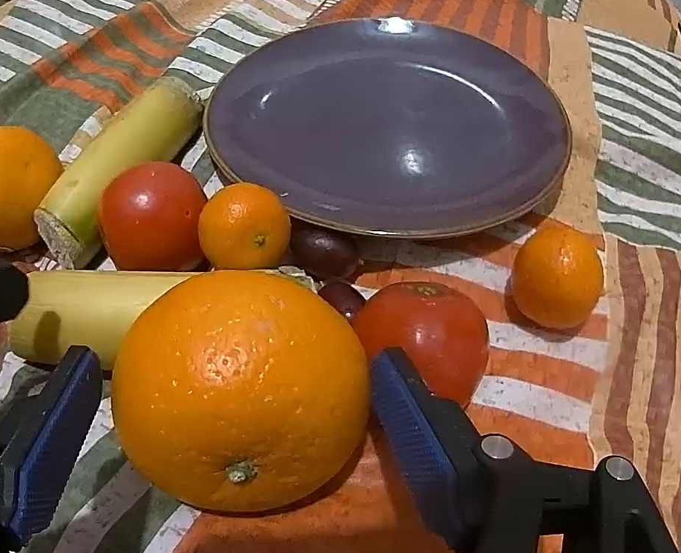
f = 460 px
<question>i need the depth for point (521, 24)
Give it in cm. No need to be exact.</question>
<answer>30 cm.</answer>
<question>Give the depth of point (571, 345) relative to the camera. Give it in cm. No need to be exact.</question>
<answer>16 cm.</answer>
<question>The purple plate at (386, 69) vs point (623, 308): how much deeper into the scene is the first? Give it in cm. No need to be exact.</question>
<answer>9 cm.</answer>
<question>Which is closer: point (192, 45), point (497, 155)?</question>
<answer>Point (497, 155).</answer>
<question>Depth to point (342, 242), please. Give it in cm. No need to be exact.</question>
<answer>18 cm.</answer>
<question>Need depth of point (86, 6) from the camera. Give it in cm. No need to be exact.</question>
<answer>31 cm.</answer>
<question>For the log: distance between the purple plate at (386, 69) and point (623, 308)? Give it in cm. No need to be exact.</question>
<answer>19 cm.</answer>
